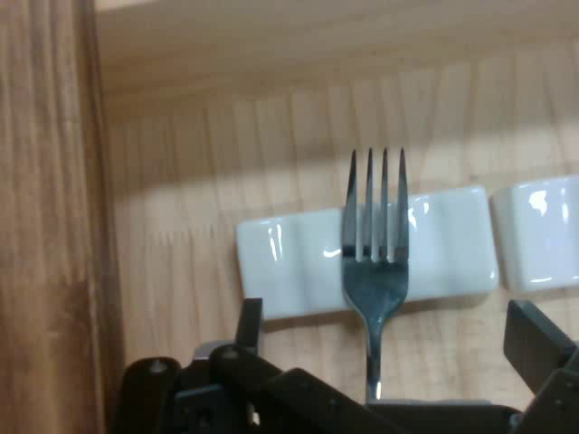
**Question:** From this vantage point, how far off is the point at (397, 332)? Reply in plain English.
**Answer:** It's 9.6 inches away.

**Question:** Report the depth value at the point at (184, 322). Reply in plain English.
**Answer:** About 10.1 inches from the camera.

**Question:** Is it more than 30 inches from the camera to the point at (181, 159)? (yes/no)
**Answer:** No.

